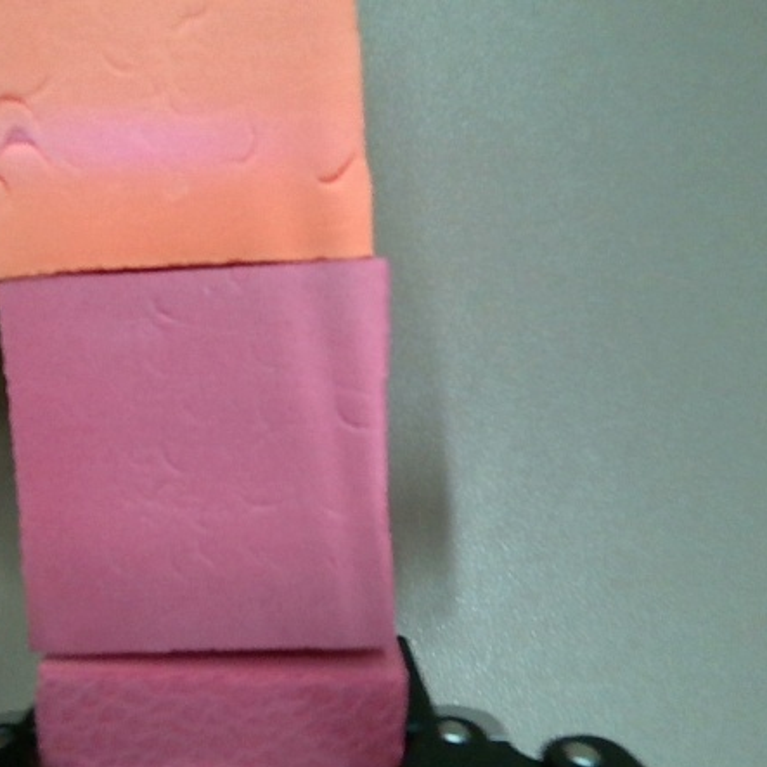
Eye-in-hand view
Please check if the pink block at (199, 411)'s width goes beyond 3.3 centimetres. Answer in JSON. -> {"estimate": true}
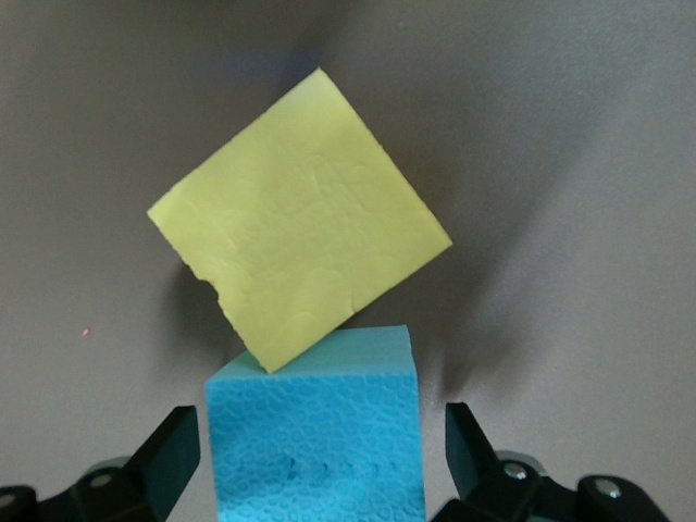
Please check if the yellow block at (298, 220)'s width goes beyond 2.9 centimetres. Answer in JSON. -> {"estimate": true}
